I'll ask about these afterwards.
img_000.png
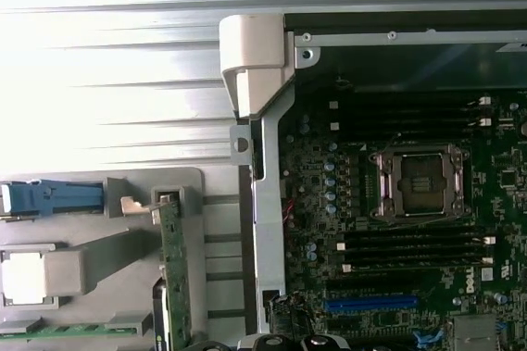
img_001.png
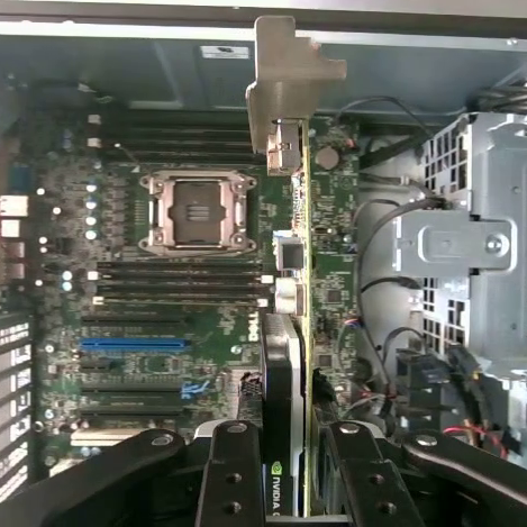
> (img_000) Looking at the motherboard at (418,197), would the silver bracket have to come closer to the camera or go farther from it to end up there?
Farther
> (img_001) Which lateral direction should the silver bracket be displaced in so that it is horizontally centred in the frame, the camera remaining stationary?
Left
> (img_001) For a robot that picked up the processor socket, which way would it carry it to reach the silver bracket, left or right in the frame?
Right
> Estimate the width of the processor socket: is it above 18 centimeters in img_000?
No
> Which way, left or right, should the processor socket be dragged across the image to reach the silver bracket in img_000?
Left
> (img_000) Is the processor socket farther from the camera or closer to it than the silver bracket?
Farther
